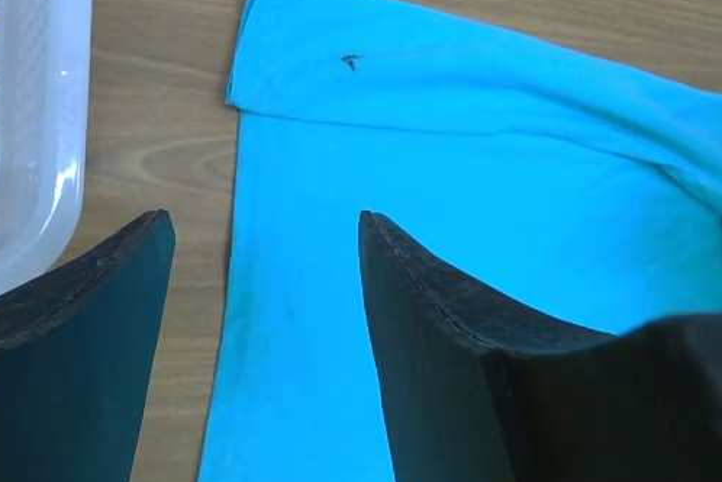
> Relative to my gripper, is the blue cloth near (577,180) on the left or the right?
right
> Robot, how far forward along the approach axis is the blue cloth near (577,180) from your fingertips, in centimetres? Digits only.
15.1
